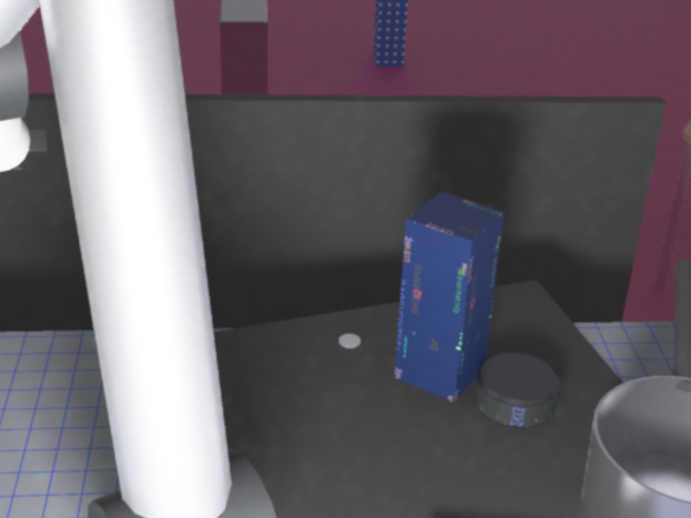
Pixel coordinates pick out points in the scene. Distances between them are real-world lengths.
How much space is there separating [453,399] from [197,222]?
1.740ft

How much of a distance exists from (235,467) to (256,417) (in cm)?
34.5

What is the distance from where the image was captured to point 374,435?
108.1 cm

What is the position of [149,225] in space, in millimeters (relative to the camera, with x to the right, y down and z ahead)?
(-112, -19, 632)

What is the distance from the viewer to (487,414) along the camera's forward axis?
1103 mm

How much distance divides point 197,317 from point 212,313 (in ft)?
3.04

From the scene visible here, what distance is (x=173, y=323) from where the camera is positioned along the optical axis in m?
0.66

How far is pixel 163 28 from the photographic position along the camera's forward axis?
1.980ft

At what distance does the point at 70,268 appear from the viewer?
1536mm

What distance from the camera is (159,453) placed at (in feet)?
2.26

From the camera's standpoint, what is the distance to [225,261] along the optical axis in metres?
1.55

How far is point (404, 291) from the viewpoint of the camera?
1.10 meters

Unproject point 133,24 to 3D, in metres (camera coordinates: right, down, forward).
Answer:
(-0.113, -0.125, 0.589)

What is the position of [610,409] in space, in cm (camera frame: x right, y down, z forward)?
(24.4, 13.9, 101.0)

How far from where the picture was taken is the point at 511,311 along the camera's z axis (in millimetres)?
1271

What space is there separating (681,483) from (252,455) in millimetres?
406
